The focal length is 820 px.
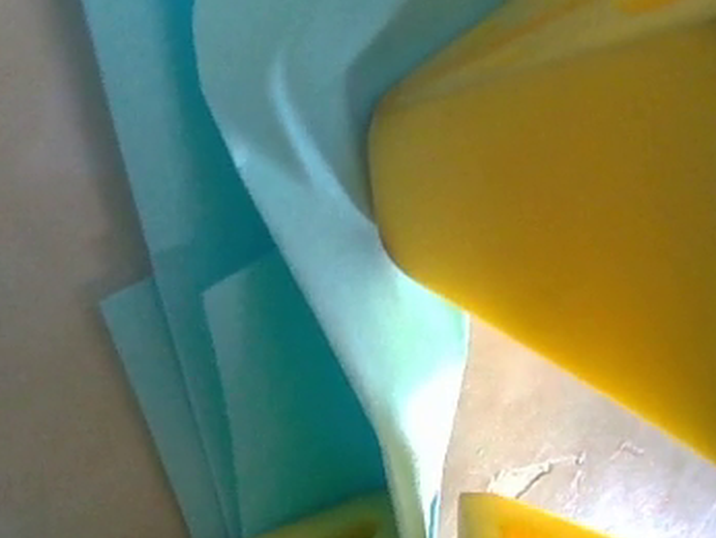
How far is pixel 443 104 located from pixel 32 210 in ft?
0.108

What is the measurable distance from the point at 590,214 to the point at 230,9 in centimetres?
3.5

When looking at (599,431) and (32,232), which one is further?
(599,431)

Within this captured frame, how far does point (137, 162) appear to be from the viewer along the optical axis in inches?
2.73

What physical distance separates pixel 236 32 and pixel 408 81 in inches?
0.67

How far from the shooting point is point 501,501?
0.086 m

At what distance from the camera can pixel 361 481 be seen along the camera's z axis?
90 millimetres

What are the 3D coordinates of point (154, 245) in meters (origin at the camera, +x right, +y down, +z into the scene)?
(-0.017, -0.002, 0.071)

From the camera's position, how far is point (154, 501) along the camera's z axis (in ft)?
0.251

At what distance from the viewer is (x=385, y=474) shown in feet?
0.300

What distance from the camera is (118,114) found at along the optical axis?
6.8cm

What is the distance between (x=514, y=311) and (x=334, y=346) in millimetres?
22

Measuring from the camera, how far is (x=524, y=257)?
2.47 inches

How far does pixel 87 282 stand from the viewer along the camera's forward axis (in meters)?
0.069

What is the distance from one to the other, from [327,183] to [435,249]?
13 millimetres

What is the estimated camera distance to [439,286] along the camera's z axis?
72 millimetres

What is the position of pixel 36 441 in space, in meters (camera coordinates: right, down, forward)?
(-0.026, 0.014, 0.069)

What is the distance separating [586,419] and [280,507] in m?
0.054

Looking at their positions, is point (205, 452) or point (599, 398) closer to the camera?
point (205, 452)

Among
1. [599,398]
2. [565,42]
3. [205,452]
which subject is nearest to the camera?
[565,42]

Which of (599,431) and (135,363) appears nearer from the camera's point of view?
(135,363)

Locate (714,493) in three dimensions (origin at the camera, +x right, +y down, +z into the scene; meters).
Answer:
(0.068, 0.043, 0.150)

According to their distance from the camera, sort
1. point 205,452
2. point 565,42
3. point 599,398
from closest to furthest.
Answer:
point 565,42
point 205,452
point 599,398
